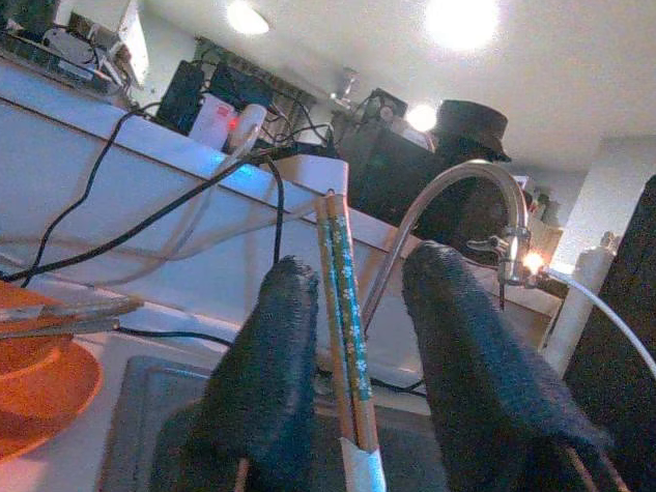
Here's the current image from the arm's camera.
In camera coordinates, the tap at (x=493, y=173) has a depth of 0.42 m.
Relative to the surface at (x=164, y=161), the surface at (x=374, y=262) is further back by 0.14 m.
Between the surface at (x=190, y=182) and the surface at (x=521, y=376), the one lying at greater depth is the surface at (x=190, y=182).
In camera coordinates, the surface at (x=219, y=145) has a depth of 0.50 m.
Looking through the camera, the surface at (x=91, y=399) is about 0.32 m away.
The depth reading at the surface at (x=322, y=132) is 0.54 m.
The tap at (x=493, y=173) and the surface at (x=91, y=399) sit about 0.41 m from each other.
